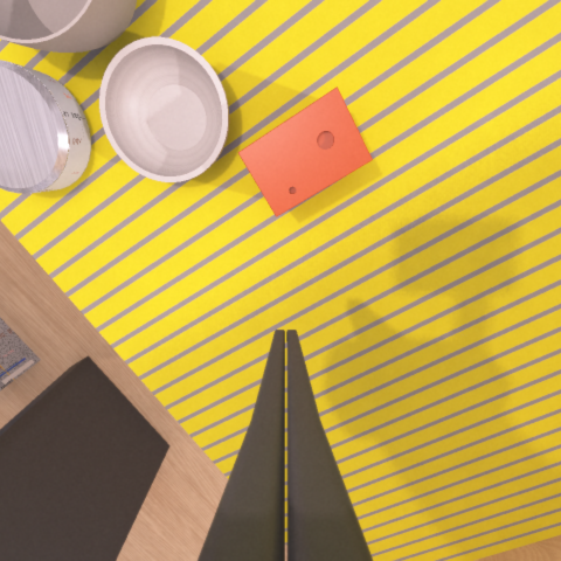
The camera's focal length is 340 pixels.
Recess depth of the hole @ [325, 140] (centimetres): 0.4
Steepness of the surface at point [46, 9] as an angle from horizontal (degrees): 0
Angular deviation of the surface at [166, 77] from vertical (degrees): 57
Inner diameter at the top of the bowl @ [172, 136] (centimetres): 8.0
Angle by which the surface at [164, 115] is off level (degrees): 0
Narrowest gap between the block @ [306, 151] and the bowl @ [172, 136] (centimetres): 1.7
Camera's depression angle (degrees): 70
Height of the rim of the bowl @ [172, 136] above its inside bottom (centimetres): 2.6
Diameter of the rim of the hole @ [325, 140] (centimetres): 1.0
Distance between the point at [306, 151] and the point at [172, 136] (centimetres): 11.7
